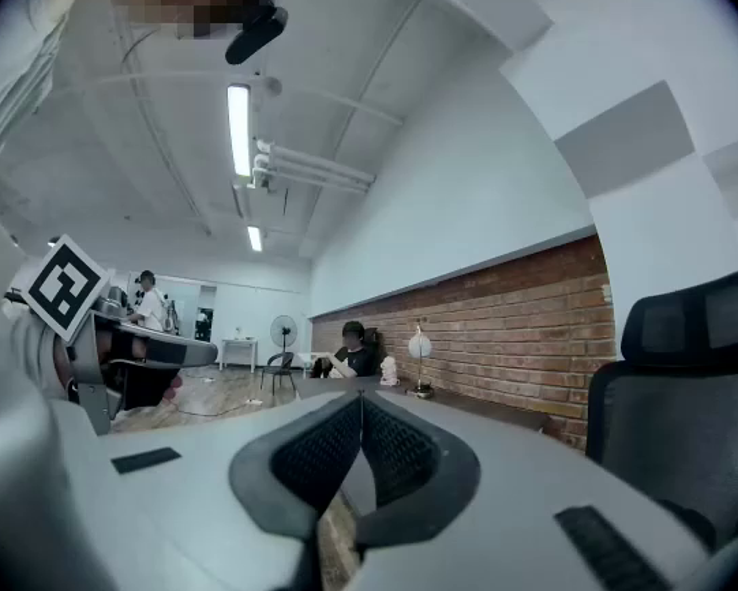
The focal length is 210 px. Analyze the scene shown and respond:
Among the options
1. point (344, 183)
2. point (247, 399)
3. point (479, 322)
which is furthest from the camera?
point (247, 399)

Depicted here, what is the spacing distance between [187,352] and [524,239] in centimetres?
98.4

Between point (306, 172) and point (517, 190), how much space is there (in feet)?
6.872

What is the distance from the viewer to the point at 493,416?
0.689 metres

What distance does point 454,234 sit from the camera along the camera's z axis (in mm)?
1035

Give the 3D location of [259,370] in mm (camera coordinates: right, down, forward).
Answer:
(-2664, 1857, 4548)

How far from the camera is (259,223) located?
11.761ft

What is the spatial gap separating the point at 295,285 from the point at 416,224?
14.874 ft

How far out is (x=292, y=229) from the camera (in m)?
4.025

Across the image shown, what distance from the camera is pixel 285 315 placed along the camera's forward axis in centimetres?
499.0

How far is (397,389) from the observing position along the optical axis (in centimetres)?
117.8

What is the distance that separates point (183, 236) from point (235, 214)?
2.216 metres

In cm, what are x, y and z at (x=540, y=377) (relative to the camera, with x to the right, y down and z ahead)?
(69.9, 33.7, 67.1)

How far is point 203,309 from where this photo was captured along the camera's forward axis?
14.014 feet

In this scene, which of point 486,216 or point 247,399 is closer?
point 486,216

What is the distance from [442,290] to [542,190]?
0.790 m

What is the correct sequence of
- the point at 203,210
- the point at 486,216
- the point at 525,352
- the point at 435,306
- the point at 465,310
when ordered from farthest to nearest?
1. the point at 203,210
2. the point at 435,306
3. the point at 465,310
4. the point at 486,216
5. the point at 525,352

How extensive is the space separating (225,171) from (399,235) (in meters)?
2.887

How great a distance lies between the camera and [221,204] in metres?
3.169

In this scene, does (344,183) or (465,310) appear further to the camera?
(344,183)

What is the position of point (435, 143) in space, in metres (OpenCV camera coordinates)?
(0.474, -1.058, 1.208)

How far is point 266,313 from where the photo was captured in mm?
4899

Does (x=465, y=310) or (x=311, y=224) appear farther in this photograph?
(x=311, y=224)
